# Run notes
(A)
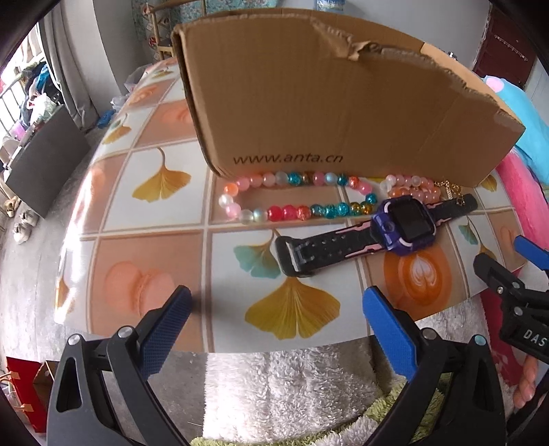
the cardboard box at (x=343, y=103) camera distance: 107 millimetres.
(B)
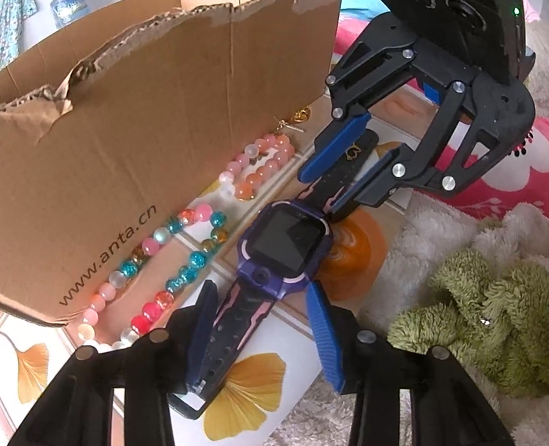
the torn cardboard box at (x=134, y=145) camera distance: 103 millimetres.
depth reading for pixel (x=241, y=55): 123 millimetres.
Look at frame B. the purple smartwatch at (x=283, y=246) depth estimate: 136 millimetres.
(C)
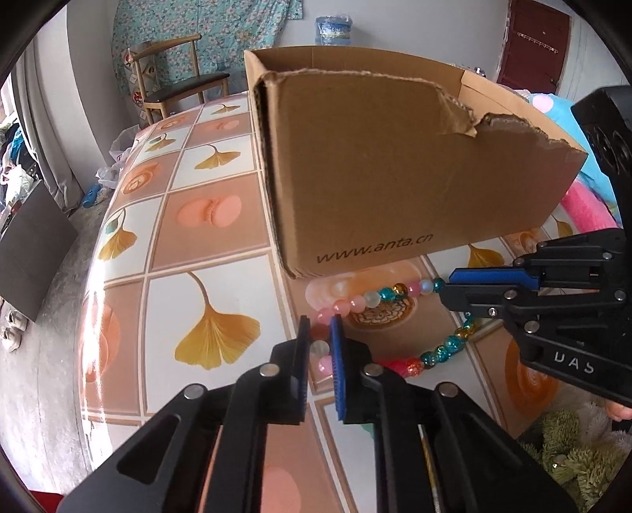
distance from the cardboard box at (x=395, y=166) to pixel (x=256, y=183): 152 millimetres.
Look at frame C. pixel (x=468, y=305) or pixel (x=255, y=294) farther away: Pixel (x=255, y=294).
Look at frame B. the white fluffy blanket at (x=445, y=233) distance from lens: 167 millimetres.
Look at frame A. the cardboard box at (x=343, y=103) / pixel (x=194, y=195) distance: 132 millimetres.
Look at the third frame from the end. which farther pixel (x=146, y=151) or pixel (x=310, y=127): Pixel (x=146, y=151).
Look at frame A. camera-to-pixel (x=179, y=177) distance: 174 millimetres.
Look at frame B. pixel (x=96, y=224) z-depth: 107 millimetres.
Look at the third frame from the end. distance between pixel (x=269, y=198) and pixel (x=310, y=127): 64 millimetres.
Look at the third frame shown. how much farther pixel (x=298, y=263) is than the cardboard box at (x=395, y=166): 40 millimetres.
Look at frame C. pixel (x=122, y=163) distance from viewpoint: 929 millimetres.
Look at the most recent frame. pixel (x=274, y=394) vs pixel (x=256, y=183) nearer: Pixel (x=274, y=394).
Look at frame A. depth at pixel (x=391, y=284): 133 millimetres.
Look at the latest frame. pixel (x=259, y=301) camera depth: 138 millimetres.
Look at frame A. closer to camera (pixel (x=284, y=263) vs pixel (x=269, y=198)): Pixel (x=284, y=263).
